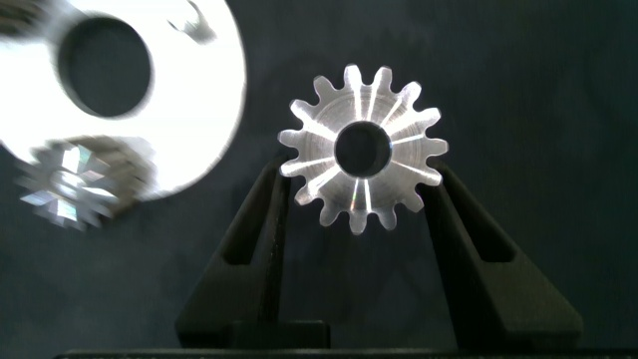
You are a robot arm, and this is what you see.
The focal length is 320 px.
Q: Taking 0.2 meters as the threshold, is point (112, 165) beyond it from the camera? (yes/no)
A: No.
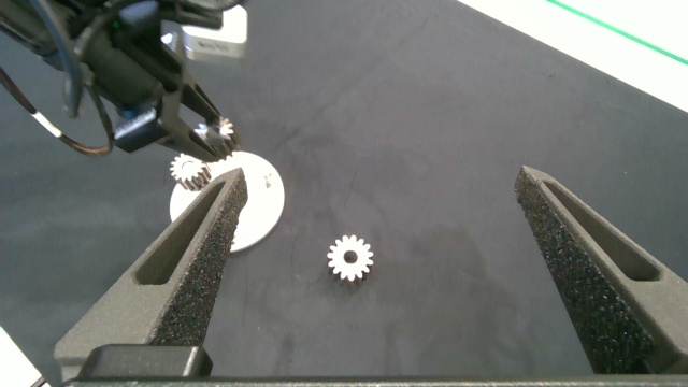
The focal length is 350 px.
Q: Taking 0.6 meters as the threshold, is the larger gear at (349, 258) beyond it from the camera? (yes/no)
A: No.
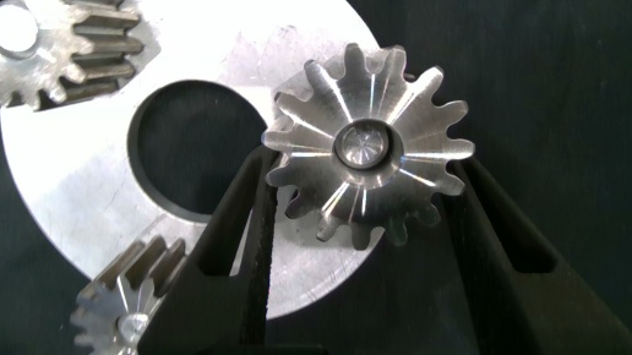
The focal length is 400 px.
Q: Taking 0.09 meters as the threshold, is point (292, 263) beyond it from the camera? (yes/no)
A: Yes.
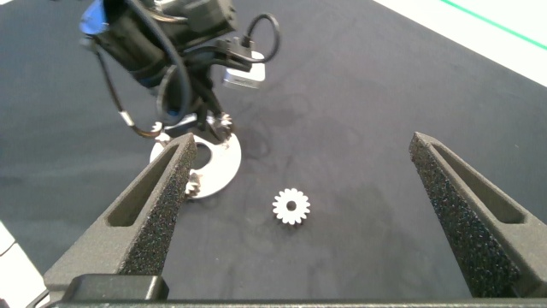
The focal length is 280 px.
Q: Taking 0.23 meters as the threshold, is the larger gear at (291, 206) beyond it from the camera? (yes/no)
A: Yes.
